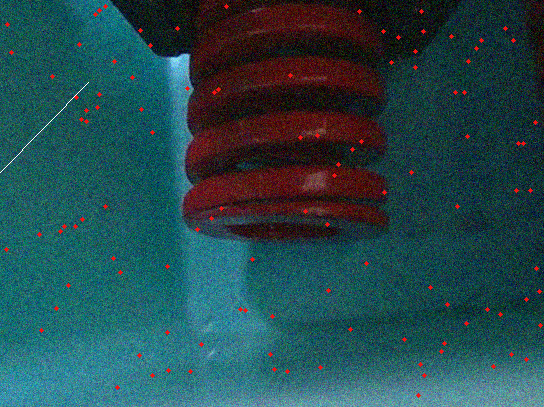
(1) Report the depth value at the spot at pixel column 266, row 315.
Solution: 9.8cm
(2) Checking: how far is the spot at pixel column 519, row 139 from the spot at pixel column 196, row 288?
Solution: 6.1cm
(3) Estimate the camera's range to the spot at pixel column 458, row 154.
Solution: 9.8cm
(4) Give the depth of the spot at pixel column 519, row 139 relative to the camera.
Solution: 9.6cm
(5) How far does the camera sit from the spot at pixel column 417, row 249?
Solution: 9.6cm
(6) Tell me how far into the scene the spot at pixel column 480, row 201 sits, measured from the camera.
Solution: 9.5cm
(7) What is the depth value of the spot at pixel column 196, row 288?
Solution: 10.2cm
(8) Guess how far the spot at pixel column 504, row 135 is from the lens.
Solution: 9.7cm
